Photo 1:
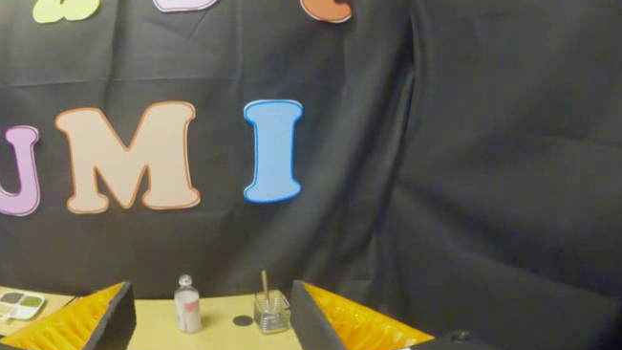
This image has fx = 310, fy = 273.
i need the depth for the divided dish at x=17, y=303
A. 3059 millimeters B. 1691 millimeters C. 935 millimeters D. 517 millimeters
D.
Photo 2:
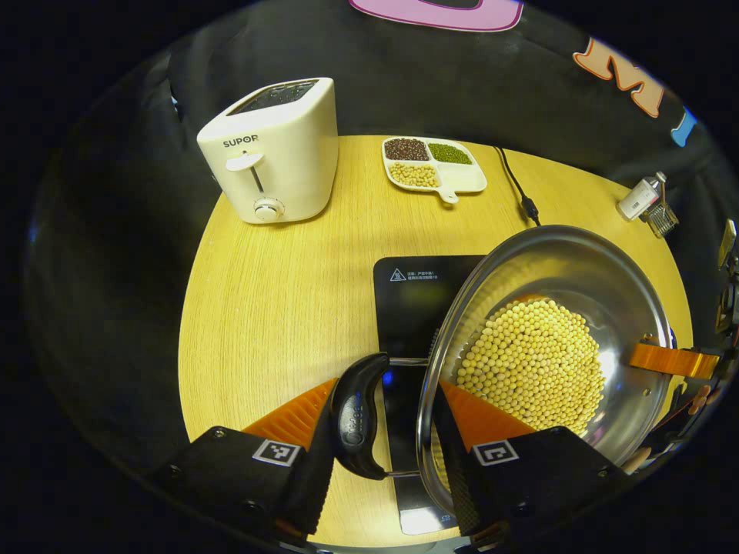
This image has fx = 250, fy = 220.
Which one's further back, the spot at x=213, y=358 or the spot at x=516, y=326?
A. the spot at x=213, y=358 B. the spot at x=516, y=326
A.
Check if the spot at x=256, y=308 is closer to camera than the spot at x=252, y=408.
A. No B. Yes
A.
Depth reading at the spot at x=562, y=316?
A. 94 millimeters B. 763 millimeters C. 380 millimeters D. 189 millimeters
D.
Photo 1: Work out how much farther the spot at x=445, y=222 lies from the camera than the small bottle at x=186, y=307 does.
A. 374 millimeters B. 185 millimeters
B.
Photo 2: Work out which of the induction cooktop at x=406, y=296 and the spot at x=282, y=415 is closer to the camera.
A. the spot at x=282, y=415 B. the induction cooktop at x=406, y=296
A.
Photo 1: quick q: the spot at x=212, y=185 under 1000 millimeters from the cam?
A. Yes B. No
A.
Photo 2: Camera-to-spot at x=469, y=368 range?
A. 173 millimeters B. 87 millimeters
A.
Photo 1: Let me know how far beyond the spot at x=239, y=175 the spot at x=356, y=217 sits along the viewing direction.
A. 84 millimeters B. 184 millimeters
B.
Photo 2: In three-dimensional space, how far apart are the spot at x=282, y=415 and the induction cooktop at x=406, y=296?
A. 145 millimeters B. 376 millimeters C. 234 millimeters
A.
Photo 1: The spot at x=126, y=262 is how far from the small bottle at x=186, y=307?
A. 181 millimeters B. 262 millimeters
B.
